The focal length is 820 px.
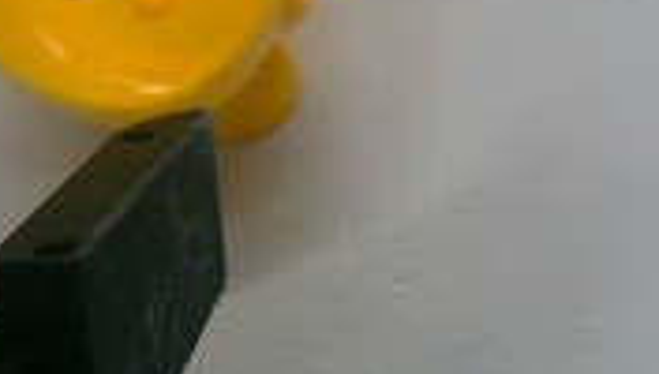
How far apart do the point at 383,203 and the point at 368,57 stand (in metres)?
0.039

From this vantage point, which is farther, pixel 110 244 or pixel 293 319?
pixel 293 319

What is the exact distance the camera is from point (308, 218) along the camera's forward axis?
18.0 centimetres

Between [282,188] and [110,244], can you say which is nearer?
[110,244]

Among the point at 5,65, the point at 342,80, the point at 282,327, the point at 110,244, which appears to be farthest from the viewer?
the point at 342,80

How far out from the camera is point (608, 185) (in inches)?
7.09

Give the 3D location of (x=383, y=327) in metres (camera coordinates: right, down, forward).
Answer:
(0.012, 0.029, 0.169)

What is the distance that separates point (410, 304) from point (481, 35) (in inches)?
2.85

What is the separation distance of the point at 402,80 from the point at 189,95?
71mm

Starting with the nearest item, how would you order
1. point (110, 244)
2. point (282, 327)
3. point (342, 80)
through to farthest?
point (110, 244) < point (282, 327) < point (342, 80)

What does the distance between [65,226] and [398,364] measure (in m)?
0.098

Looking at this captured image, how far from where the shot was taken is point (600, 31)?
199 mm

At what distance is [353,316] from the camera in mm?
170

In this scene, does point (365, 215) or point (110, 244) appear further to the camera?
point (365, 215)

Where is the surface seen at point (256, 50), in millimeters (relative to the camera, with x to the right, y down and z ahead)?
(-12, -24, 144)

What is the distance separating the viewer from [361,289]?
0.172 metres

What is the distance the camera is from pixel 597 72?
194mm

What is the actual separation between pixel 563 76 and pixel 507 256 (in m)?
0.050

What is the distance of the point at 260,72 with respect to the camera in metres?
0.174

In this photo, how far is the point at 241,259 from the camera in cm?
17.7

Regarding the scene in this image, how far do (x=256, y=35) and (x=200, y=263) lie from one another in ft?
0.171

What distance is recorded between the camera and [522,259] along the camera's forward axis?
173 mm

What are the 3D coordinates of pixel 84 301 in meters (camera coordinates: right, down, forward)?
(-0.021, 0.010, 0.076)
